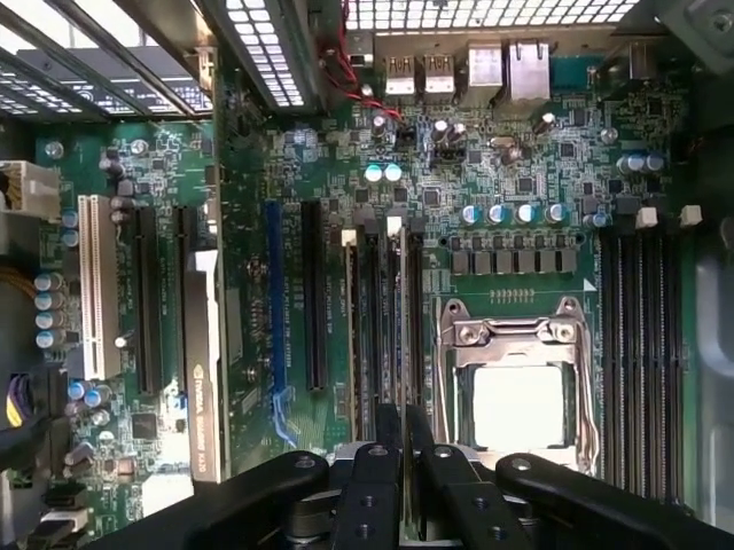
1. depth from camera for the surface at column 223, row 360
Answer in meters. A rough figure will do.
It's 0.15m away.
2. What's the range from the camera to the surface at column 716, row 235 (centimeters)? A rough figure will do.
Roughly 21cm from the viewpoint.
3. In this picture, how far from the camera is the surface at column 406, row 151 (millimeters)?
Close to 219mm.
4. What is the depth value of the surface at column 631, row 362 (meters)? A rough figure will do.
0.22m from the camera.
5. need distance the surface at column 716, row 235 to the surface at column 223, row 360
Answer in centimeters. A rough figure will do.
About 22cm, straight-line.
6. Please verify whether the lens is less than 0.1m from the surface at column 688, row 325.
no
